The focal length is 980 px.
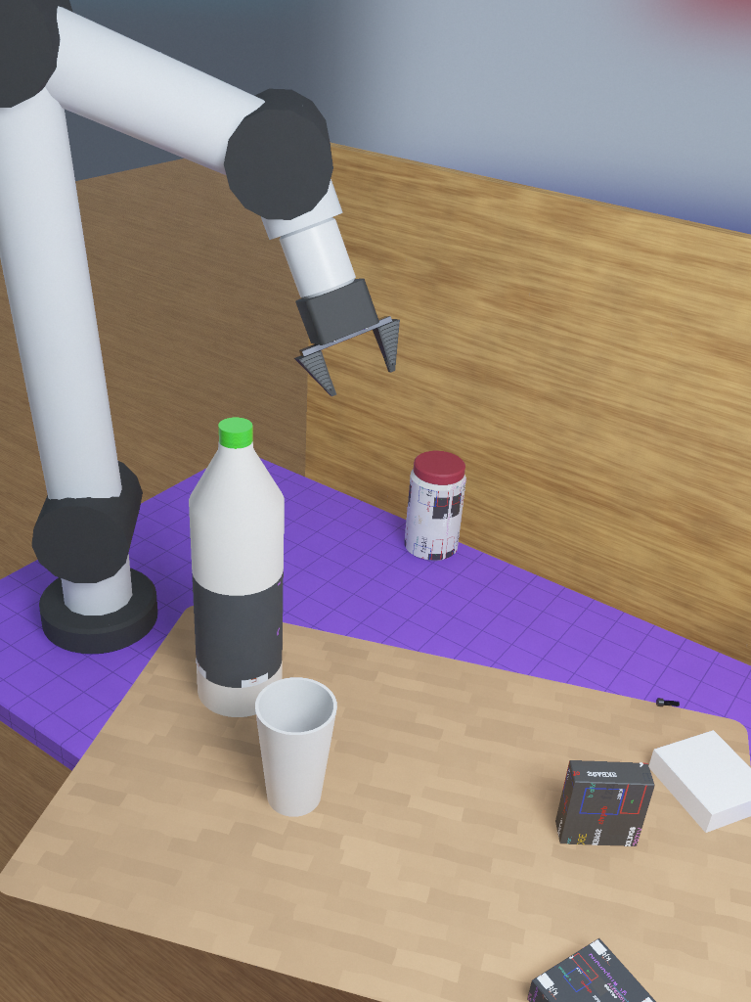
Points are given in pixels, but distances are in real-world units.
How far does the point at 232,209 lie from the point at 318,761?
5.013 meters

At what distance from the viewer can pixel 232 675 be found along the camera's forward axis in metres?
0.966

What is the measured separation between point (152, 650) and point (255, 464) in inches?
12.15

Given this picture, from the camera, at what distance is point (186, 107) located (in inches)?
32.84

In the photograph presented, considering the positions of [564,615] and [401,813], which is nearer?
[401,813]

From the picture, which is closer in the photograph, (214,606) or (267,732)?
(267,732)

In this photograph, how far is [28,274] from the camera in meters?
0.863

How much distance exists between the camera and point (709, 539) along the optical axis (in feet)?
4.183

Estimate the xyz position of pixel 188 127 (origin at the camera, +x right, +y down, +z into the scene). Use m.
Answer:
(-0.161, -0.321, 0.843)

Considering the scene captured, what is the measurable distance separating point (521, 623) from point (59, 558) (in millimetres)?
526

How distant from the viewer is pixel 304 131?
2.809ft

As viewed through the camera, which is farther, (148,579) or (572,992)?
(148,579)

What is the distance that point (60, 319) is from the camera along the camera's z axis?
88.9cm

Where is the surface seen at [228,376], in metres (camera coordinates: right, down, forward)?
(-0.542, -0.459, 3.602)

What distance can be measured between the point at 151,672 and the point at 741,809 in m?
0.604

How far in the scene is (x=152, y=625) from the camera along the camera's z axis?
3.602ft

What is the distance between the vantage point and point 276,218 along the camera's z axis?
89.4cm
